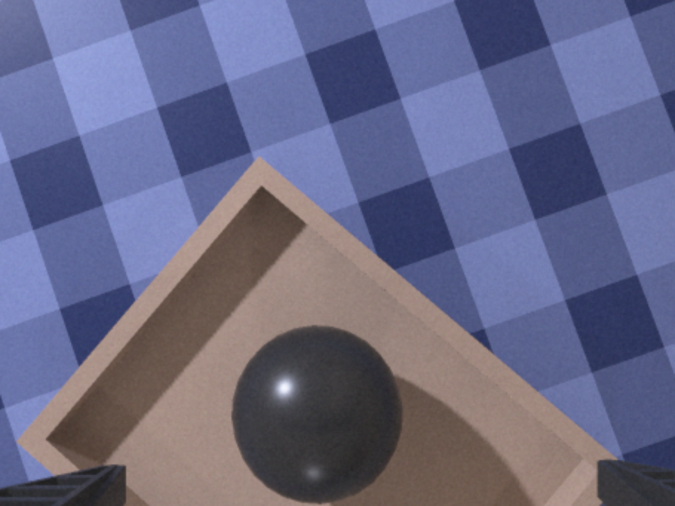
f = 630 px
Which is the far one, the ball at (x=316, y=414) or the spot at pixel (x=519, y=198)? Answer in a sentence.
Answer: The spot at pixel (x=519, y=198) is the more distant one.
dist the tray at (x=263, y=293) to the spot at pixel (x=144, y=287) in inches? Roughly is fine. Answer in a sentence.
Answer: That's roughly 2 in.
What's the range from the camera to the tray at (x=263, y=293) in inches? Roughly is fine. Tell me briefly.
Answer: 9 in from the camera.
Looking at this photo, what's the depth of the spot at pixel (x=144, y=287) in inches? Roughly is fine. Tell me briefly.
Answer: 9 in or so.
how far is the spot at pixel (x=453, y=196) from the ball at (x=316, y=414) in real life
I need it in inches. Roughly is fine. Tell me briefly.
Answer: roughly 4 in
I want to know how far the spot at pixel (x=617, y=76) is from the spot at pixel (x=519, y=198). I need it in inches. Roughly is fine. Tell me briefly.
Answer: About 2 in.
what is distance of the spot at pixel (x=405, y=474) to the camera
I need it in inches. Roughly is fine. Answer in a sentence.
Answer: I'd estimate 9 in.
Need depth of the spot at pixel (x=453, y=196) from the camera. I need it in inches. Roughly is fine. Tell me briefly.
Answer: Roughly 9 in from the viewpoint.
